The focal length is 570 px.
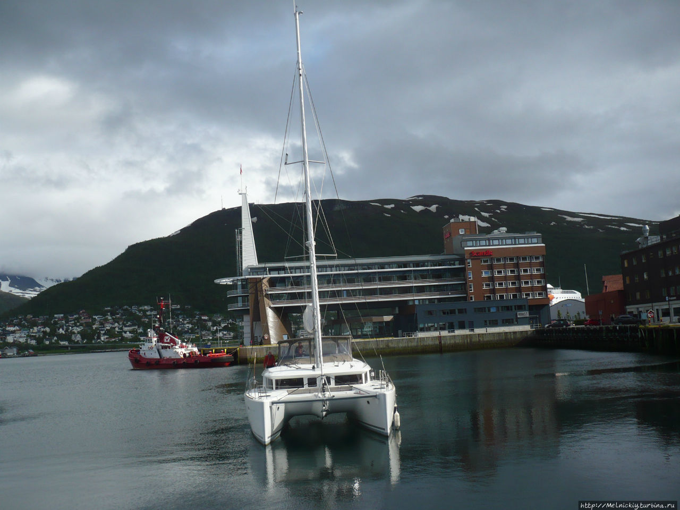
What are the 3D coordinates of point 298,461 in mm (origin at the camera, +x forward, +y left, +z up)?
(22656, 1646, -8144)

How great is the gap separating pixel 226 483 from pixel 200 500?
6.07 ft

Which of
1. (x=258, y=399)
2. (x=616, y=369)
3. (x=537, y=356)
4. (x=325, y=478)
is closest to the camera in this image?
(x=325, y=478)

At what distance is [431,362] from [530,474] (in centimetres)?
5465

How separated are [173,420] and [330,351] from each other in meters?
13.3

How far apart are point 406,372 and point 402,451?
121ft

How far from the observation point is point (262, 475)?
21.0 metres

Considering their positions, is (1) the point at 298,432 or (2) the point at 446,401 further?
(2) the point at 446,401

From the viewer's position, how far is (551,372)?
5225 cm

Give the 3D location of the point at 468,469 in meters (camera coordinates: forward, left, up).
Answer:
(20.12, -4.50, -7.53)

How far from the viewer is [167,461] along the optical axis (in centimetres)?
2433

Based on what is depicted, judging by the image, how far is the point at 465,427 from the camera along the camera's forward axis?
90.5 ft

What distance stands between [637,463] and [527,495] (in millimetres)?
5379

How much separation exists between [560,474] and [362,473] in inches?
264

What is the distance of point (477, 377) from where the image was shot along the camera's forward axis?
50312 millimetres

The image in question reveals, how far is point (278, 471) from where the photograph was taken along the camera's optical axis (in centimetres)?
2139

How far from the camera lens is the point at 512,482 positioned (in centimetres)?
1844

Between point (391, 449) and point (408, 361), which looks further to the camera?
point (408, 361)

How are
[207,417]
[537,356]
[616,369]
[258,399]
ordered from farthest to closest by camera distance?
1. [537,356]
2. [616,369]
3. [207,417]
4. [258,399]

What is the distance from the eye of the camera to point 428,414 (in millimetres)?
31969

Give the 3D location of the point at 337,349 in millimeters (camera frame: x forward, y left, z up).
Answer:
(29438, 123, -4834)

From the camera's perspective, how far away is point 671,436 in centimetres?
2334

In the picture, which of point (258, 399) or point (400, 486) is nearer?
point (400, 486)
